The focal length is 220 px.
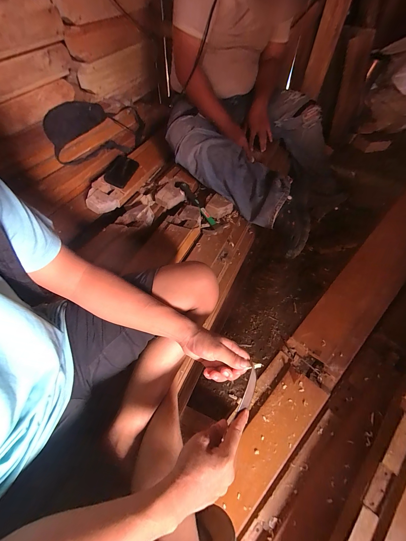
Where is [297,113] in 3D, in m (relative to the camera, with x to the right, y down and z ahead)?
(0.439, -0.730, 1.024)

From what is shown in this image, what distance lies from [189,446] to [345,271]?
55.7 cm

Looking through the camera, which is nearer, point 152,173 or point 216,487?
point 216,487

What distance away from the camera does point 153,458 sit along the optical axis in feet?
1.24

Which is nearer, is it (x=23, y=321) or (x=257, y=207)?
(x=23, y=321)

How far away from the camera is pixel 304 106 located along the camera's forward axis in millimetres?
1005

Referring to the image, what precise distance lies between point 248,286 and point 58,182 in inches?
36.58

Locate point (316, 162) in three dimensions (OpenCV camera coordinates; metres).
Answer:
(0.578, -0.548, 1.120)

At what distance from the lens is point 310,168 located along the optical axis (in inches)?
44.93

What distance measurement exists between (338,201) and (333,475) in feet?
3.99

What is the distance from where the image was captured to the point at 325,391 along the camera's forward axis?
0.49 metres

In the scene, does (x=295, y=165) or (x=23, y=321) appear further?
(x=295, y=165)

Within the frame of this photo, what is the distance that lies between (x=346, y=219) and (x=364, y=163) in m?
0.80

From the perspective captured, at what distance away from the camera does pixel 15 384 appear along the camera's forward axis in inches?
11.45

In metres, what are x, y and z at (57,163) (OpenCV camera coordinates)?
(-0.600, -0.443, 0.907)

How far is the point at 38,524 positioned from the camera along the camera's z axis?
0.26 metres

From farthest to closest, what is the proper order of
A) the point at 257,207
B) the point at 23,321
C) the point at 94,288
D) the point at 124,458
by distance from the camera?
the point at 257,207 → the point at 124,458 → the point at 94,288 → the point at 23,321

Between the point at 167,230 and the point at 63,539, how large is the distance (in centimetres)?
66.7

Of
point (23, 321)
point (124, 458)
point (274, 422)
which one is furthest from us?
point (274, 422)

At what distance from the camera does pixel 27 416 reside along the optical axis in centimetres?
30.4

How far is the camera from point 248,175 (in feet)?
2.57

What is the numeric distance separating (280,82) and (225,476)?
1404 mm

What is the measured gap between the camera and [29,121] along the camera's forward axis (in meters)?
0.89
